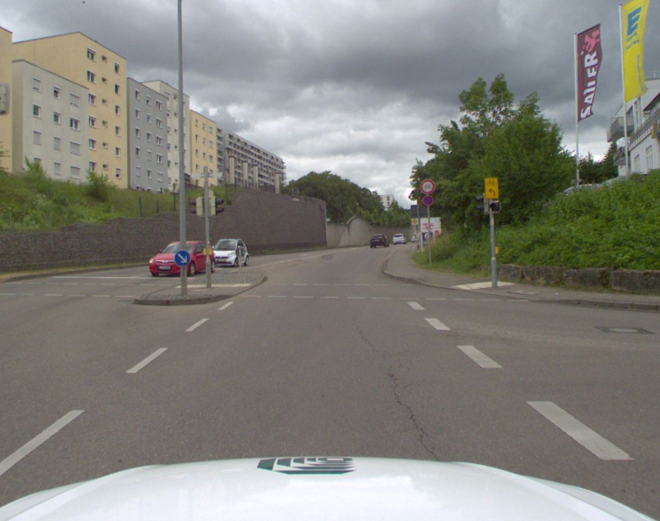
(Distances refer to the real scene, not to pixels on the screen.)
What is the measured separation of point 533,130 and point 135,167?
64714mm

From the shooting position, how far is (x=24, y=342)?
8.44 metres

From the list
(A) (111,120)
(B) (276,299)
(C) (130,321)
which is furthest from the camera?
(A) (111,120)

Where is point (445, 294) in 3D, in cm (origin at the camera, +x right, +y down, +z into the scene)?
(306, 90, 1598)

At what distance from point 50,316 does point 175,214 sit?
30336mm

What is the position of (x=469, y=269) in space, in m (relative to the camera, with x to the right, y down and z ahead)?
(5.00, 0.31, 21.55)

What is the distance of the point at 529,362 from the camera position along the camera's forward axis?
24.3 feet

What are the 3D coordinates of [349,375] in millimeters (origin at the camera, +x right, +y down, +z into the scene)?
(189, 1258, 6556)

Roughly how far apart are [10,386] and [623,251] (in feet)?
52.4

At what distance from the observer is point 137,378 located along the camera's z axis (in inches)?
251

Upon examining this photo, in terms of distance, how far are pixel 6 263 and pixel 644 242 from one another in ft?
79.7

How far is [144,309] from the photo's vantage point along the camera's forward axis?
1220cm

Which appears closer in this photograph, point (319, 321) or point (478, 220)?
point (319, 321)

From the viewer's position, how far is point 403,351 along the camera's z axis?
8012 mm

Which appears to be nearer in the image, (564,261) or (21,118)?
(564,261)

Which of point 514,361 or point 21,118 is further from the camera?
point 21,118

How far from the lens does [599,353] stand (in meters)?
7.99

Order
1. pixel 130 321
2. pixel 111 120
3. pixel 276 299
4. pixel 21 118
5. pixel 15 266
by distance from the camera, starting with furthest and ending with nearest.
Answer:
pixel 111 120 → pixel 21 118 → pixel 15 266 → pixel 276 299 → pixel 130 321

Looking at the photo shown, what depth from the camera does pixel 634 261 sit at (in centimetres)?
1636

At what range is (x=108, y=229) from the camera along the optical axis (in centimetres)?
3265

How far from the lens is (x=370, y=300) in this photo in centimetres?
1441

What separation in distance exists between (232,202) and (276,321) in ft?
144

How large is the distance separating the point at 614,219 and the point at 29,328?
16.5 meters
